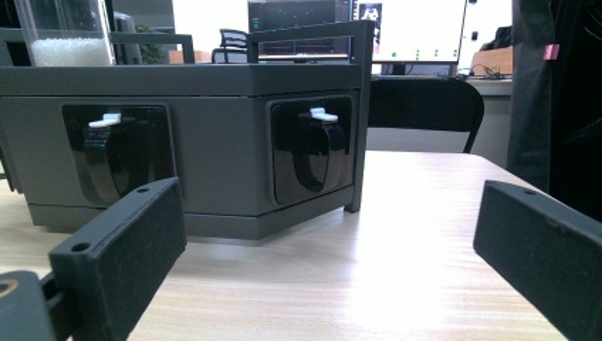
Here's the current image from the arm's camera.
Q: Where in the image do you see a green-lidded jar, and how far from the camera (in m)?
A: I can't find the green-lidded jar in this picture.
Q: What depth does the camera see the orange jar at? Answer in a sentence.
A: The camera can't see the orange jar from here.
